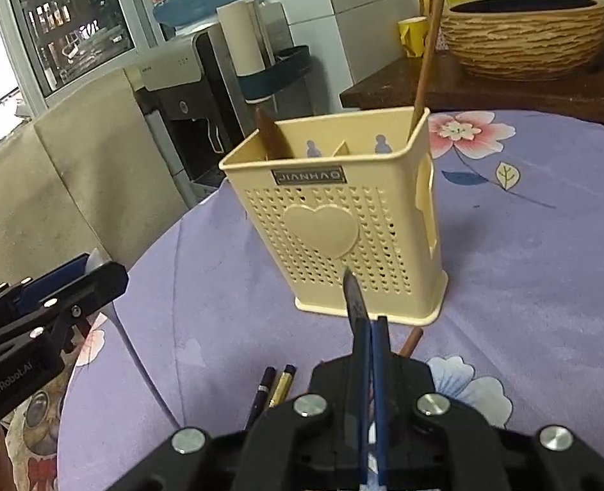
Pixel (397, 75) has a depth from the camera of 852 mm.
Checking pixel (41, 200) against pixel (553, 222), the one with less depth is pixel (553, 222).
The picture puts pixel (586, 32) at a depth of 481 mm.
Pixel (246, 77) has a depth from the camera of 796 mm.
The distance between the lens and pixel (337, 465) is 69 mm.
